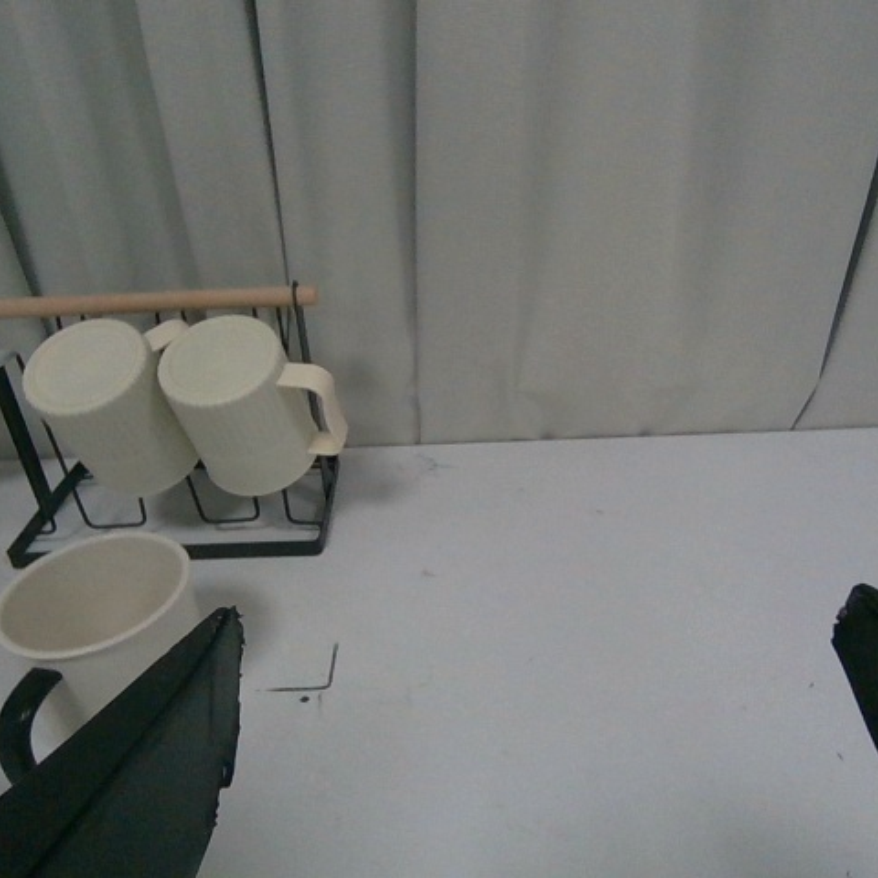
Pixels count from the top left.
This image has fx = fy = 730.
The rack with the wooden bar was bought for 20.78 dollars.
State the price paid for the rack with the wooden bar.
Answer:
The rack with the wooden bar cost 20.78 dollars.
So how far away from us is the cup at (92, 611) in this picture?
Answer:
~41.0 centimeters
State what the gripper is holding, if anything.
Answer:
Nothing, it looks empty
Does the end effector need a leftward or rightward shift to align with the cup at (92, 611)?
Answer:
left
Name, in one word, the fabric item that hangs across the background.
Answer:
Curtain
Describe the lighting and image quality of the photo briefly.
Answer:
Dim, slightly soft and grainy
